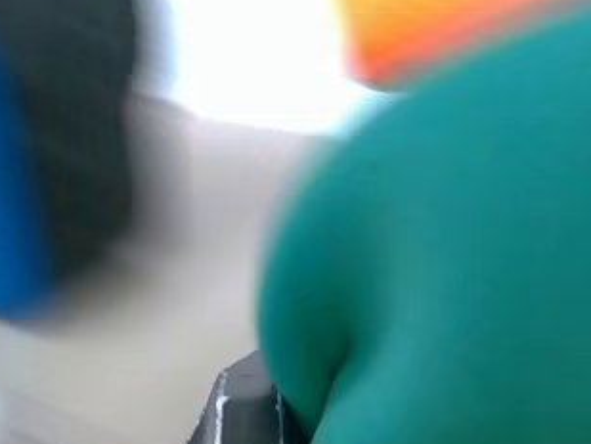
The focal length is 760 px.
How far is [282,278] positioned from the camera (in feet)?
0.217

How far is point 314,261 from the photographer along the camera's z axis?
64mm

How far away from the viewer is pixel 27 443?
0.992ft

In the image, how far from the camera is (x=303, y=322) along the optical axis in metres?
0.066
